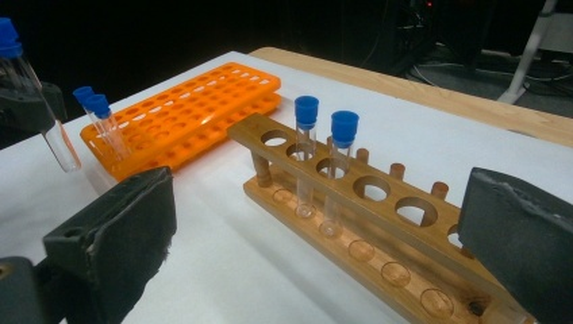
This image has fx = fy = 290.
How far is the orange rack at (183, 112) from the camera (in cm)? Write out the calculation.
Actual size: about 23.8 cm
Edges: (100, 161), (280, 81)
Size in the image = sqrt((280 - 100)^2 + (161 - 81)^2) = 197 px
Distance = focal length * actual size / size in the image = 290 * 23.8 / 197 = 35.0 cm
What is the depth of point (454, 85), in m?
1.66
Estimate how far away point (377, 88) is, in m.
0.49
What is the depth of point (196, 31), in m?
1.22
